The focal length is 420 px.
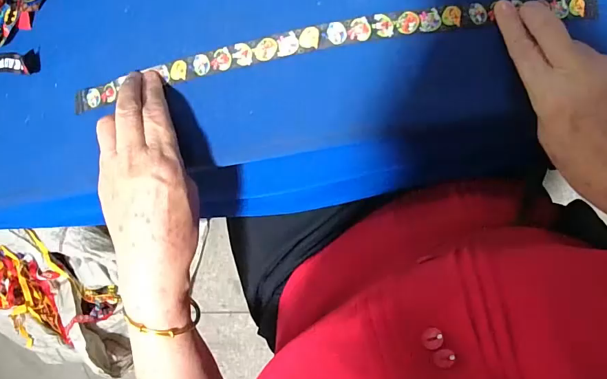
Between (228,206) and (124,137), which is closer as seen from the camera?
(124,137)

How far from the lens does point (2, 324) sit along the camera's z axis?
1142mm

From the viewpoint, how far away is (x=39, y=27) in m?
0.334

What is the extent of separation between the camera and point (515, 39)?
0.839ft

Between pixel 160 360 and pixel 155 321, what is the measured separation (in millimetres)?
44

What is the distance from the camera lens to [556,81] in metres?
0.223

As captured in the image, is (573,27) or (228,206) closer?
(573,27)

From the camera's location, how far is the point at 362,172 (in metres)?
0.386

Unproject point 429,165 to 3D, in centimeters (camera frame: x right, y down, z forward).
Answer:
(11.7, -2.2, 38.2)

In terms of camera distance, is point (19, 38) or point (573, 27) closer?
point (573, 27)

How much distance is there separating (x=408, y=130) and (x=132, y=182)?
0.728 feet

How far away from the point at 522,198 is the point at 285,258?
0.242m

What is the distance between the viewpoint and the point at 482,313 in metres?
0.207

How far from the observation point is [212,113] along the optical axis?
0.326 m

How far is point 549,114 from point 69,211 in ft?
1.357

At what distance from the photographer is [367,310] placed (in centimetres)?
23.7

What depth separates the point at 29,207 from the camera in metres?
0.378

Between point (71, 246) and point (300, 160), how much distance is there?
842 millimetres

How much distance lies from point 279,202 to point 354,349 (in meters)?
0.214

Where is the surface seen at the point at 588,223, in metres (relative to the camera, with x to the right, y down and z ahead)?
(0.301, 0.036, 0.374)

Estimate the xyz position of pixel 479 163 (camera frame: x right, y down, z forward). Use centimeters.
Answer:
(16.8, -2.5, 37.9)
